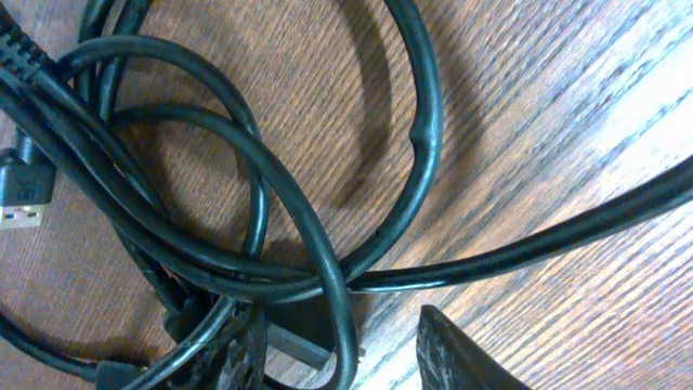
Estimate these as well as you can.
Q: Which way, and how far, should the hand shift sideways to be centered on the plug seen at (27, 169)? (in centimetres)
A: 11.1 centimeters to the left.
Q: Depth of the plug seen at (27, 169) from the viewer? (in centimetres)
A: 12.2 centimeters.
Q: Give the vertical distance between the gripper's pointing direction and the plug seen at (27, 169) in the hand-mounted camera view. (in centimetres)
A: 2.8 centimeters up.
